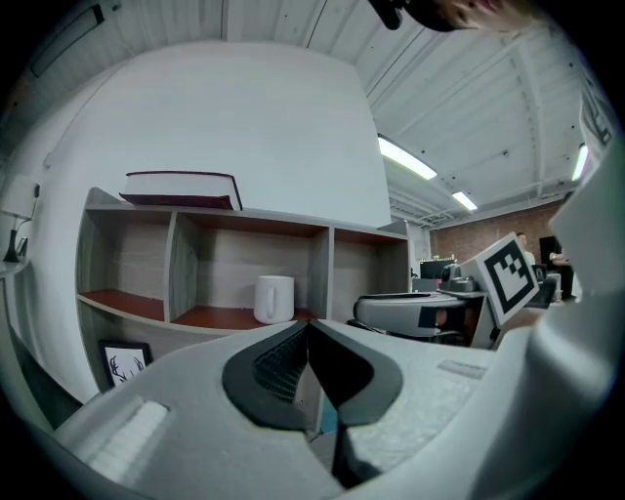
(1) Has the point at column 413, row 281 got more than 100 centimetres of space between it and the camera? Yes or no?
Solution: Yes
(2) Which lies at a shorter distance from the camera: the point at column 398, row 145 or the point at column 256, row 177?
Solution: point at column 256, row 177
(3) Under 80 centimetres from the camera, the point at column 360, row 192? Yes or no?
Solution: Yes
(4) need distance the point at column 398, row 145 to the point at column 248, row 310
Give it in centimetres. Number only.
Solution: 196.9
